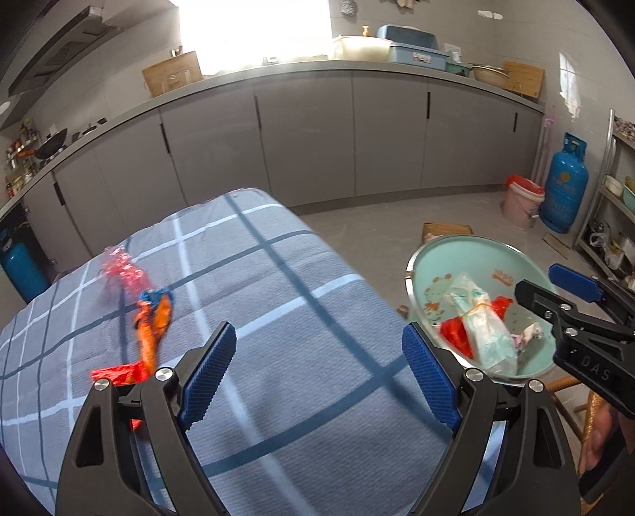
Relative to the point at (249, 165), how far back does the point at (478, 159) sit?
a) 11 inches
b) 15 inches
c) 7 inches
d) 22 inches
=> c
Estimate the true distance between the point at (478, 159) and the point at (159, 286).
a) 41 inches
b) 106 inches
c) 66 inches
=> c
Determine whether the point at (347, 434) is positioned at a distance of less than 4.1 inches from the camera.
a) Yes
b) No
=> b
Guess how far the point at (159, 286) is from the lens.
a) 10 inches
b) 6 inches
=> a
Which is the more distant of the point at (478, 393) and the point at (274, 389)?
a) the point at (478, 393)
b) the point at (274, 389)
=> b
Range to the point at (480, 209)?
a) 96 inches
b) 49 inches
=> b
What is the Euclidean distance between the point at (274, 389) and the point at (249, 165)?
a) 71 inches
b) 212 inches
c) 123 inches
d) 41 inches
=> d
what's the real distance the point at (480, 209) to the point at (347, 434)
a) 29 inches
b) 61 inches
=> b
